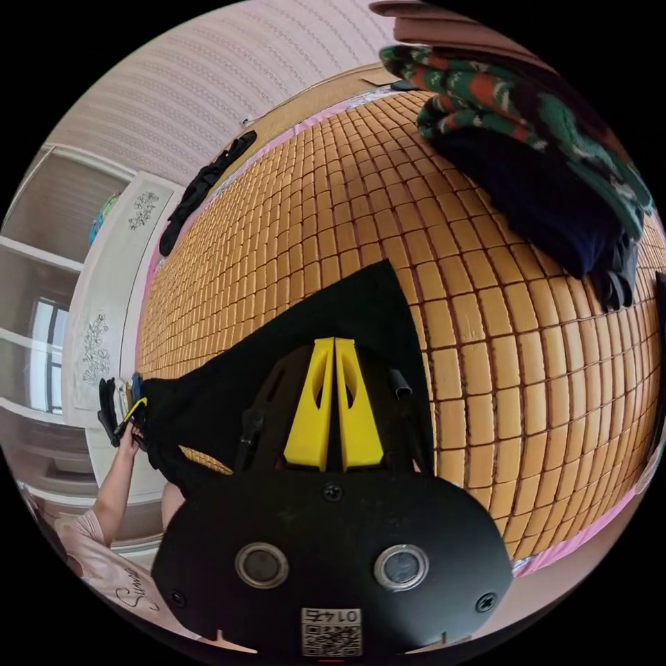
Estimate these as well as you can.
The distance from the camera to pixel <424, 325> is 0.14 m.
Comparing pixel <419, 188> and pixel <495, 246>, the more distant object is pixel <419, 188>.
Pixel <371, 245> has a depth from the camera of 0.17 m.
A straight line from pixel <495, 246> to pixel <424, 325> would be 0.10 m long.
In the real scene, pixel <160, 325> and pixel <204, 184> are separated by 0.59 m, point to point.
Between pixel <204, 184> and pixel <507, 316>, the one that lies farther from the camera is pixel <204, 184>.
